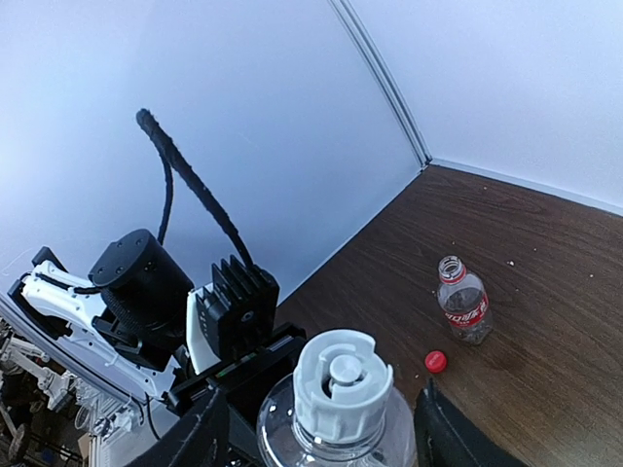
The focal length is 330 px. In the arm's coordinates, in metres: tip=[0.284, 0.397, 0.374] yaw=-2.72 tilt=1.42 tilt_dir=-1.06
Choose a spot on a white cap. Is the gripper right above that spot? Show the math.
White cap: pixel (342, 385)
Going straight down, the gripper lands at: (321, 408)
Error right in the image ~ 0.009 m
Error up in the image ~ 0.005 m
Image right, in the arm's axes = (cos(yaw), sin(yaw)) = (cos(-2.72), sin(-2.72)) = (-0.912, -0.409)
Image up, in the arm's axes = (-sin(yaw), cos(yaw)) = (0.409, -0.912)
Move = error right * image right + error up * image up = 0.009 * (-0.912, -0.409) + 0.005 * (0.409, -0.912) = (-0.006, -0.008) m
Goal = tip + move = (0.284, 0.397) + (-0.006, -0.008) = (0.278, 0.389) m
Length of the move = sqrt((-0.006)**2 + (-0.008)**2) = 0.010 m
Lined up (within 0.02 m)? 0.010 < 0.02, so yes
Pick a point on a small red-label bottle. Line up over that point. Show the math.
Small red-label bottle: pixel (464, 305)
Going straight down, the gripper lands at: (321, 408)
Error right in the image ~ 0.057 m
Error up in the image ~ 0.207 m
Image right, in the arm's axes = (cos(yaw), sin(yaw)) = (cos(-2.72), sin(-2.72)) = (-0.912, -0.409)
Image up, in the arm's axes = (-sin(yaw), cos(yaw)) = (0.409, -0.912)
Move = error right * image right + error up * image up = 0.057 * (-0.912, -0.409) + 0.207 * (0.409, -0.912) = (0.033, -0.212) m
Goal = tip + move = (0.284, 0.397) + (0.033, -0.212) = (0.317, 0.185) m
Length of the move = sqrt(0.033**2 + (-0.212)**2) = 0.215 m
Lined up to begin with (within 0.02 m)? 0.215 >= 0.02, so no
